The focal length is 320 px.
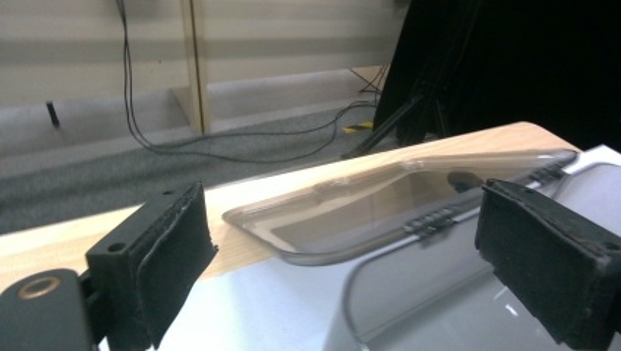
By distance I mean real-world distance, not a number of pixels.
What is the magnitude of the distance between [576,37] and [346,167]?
1084mm

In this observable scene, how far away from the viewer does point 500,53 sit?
116.7 centimetres

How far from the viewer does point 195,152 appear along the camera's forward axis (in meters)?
1.347

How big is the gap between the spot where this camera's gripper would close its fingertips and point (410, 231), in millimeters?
46

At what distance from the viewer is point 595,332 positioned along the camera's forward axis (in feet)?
0.205

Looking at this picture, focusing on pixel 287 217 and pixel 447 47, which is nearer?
pixel 287 217

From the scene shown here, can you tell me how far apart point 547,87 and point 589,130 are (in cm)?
19.3

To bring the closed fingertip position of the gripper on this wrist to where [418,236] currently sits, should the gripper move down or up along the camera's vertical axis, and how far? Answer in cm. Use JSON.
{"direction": "down", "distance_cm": 2.0}

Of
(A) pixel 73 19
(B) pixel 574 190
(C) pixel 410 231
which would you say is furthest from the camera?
(A) pixel 73 19

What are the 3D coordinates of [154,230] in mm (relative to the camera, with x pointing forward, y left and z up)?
(69, 34, -12)

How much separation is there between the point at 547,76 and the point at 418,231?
1.252 meters

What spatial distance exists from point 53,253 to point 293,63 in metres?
1.330

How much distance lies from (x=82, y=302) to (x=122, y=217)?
0.778 ft

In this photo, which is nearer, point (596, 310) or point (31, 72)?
point (596, 310)

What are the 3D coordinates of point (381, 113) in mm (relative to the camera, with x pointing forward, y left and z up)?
(1408, -320, 275)

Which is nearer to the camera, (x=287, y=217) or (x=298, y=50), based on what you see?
(x=287, y=217)

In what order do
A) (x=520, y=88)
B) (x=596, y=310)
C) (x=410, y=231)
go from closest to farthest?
(x=596, y=310)
(x=410, y=231)
(x=520, y=88)

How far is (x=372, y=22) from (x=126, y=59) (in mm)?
1048

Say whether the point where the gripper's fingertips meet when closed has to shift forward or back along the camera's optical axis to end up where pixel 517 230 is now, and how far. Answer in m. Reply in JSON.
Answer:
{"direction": "back", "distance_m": 0.033}

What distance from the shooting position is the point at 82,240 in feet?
0.788

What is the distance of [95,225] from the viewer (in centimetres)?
25.2

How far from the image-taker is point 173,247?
2.95 inches

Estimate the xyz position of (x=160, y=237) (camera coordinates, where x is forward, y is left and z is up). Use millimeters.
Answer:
(70, 33, -14)

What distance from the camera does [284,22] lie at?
1280mm

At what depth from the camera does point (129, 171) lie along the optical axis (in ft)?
3.965

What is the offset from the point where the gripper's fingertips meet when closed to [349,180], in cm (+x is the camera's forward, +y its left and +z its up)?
(23.0, -3.2, 0.1)

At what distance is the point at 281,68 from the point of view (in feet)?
4.638
